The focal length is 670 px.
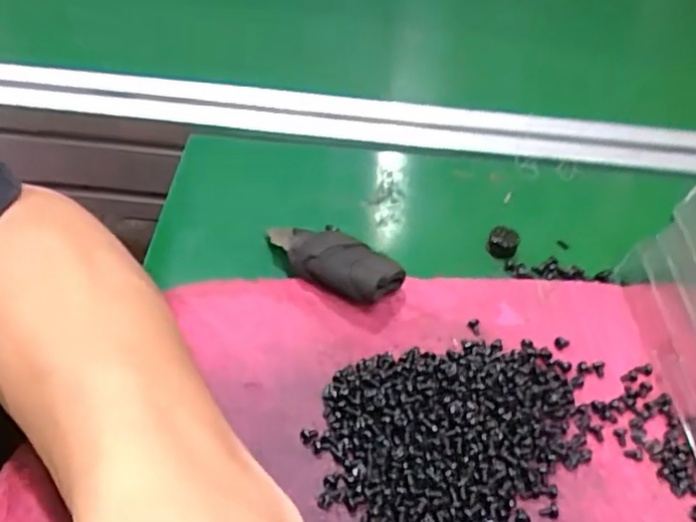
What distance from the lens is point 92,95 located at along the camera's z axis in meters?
0.39

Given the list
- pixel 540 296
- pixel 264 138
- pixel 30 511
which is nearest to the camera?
pixel 30 511

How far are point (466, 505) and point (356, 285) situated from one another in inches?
3.73

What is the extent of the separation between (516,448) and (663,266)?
0.400 feet

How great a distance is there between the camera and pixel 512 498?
23.4 centimetres

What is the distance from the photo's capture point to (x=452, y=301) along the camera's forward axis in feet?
0.97

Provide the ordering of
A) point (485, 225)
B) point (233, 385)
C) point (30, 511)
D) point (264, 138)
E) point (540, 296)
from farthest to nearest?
point (264, 138) → point (485, 225) → point (540, 296) → point (233, 385) → point (30, 511)

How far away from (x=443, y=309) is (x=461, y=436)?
0.211ft

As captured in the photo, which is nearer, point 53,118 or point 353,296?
point 353,296

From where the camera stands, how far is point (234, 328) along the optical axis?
0.28 metres

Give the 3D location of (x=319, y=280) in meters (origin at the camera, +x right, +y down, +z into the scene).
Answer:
(-0.012, 0.008, 0.286)

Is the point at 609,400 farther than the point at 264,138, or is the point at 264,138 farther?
the point at 264,138

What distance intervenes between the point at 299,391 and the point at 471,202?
0.15 metres

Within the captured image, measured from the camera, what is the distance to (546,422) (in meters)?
0.25

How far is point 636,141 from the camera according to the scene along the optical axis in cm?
39.7

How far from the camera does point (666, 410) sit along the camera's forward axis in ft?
0.87

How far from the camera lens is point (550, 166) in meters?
0.37

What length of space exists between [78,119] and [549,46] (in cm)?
111.4

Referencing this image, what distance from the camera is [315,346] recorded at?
0.887 ft

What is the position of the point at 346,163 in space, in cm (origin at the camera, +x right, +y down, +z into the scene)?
(-0.1, -5.3, 36.7)

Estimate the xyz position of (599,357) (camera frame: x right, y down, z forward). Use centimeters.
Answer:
(10.3, 3.9, 28.0)

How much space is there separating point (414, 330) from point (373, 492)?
7.6 centimetres

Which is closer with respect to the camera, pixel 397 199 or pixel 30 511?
pixel 30 511
